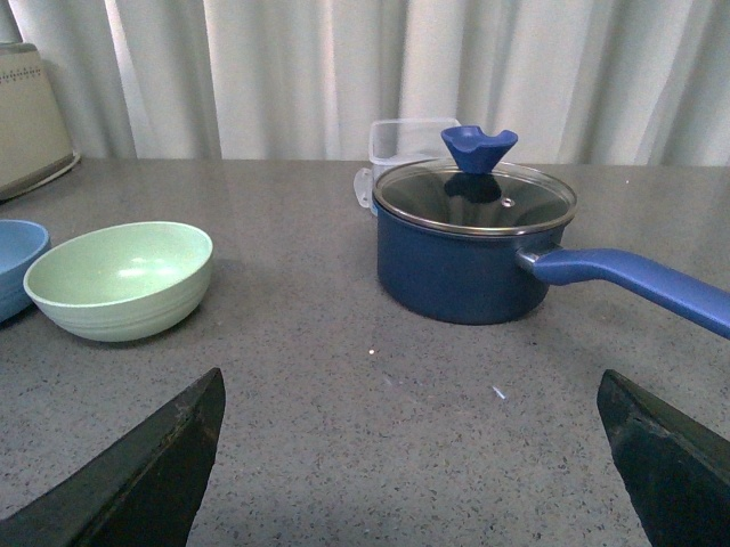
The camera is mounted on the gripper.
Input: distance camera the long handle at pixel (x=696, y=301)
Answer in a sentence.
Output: It's 24 cm away.
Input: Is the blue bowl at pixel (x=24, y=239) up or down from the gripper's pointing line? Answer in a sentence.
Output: The gripper should go down.
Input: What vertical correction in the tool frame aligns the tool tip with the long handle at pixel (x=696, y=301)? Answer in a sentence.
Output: Shift 6 cm down.
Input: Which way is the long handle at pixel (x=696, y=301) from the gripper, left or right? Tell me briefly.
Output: My answer: right.
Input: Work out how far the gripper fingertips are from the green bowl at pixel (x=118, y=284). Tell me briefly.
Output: Close to 38 cm.
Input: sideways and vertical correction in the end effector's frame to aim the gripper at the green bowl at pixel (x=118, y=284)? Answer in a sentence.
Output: Go 23 cm left and 14 cm down.
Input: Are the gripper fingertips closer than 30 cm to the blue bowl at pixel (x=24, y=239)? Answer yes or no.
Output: no
